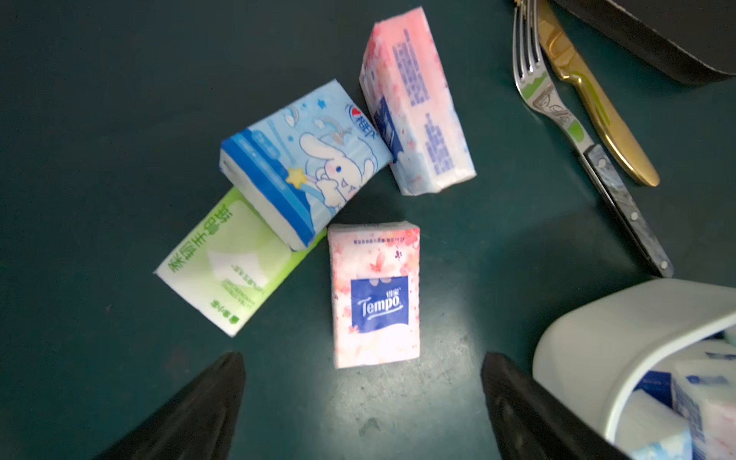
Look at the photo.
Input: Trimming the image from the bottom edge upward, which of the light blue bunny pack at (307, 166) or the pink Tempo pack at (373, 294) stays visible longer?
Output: The light blue bunny pack
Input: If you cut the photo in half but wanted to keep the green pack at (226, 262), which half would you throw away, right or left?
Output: Right
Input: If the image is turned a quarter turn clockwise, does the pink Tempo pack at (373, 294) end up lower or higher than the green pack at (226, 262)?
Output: Lower
